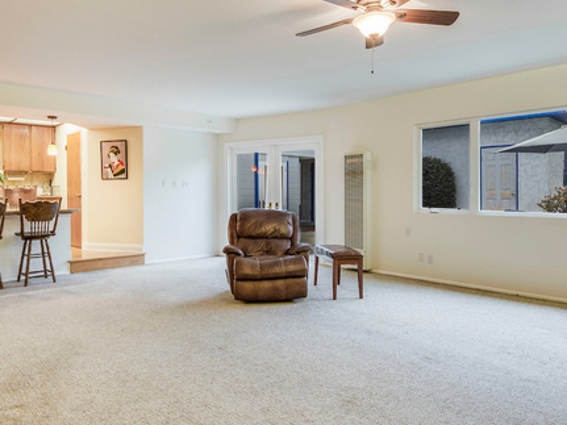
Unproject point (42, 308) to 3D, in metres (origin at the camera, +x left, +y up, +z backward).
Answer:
(2.39, -0.95, -4.28)

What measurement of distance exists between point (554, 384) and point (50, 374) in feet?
10.1

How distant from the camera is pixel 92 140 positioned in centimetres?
727

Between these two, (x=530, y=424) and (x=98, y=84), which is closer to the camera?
(x=530, y=424)

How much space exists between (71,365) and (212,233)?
5126mm

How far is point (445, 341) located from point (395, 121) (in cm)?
345

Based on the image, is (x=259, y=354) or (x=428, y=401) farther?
(x=259, y=354)

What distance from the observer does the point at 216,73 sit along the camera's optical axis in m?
4.78

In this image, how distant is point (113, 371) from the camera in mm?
2790

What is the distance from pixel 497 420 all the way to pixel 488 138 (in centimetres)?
389

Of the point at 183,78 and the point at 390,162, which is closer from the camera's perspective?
the point at 183,78

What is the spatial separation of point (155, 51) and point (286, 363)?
2.99 metres

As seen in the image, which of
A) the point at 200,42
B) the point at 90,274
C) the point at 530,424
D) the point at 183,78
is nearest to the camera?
the point at 530,424

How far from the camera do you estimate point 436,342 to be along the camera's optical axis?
11.1 feet

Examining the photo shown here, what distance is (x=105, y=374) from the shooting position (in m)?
2.75

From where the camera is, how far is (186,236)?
24.8 ft

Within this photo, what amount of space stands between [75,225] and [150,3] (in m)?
5.79

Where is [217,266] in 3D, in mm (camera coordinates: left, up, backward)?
(1023, -829, -6743)

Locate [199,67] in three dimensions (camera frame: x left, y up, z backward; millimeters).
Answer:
(898, 1539, -4570)

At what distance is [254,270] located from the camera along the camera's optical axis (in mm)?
4382

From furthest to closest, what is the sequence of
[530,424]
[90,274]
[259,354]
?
1. [90,274]
2. [259,354]
3. [530,424]

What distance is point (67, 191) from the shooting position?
807 cm

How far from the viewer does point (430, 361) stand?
304 centimetres
